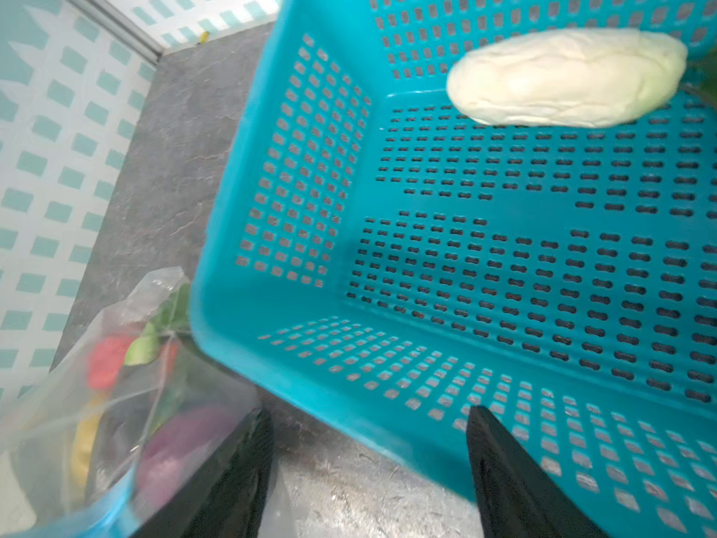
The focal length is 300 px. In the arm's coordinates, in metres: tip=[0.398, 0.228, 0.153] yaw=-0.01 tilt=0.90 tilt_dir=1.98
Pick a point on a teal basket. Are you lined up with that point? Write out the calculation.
Teal basket: at (563, 277)
Where the gripper would land if lowered vertically: (397, 417)
Offset right in the picture ≈ 0.076 m
Offset up in the picture ≈ 0.068 m
Picture right, in the arm's axes = (cos(yaw), sin(yaw)) = (cos(-0.01), sin(-0.01)) = (1.000, -0.010)
Picture up, in the arm's axes = (-sin(yaw), cos(yaw)) = (0.010, 1.000)
Move = offset right × picture right + offset up × picture up = 0.076 × (1.000, -0.010) + 0.068 × (0.010, 1.000) = (0.077, 0.067) m
New position = tip + move = (0.398, 0.228) + (0.077, 0.067) = (0.475, 0.295) m
Distance to move = √(0.077² + 0.067²) = 0.102 m
Lined up (within 0.02 m)? 0.102 ≥ 0.02, so no
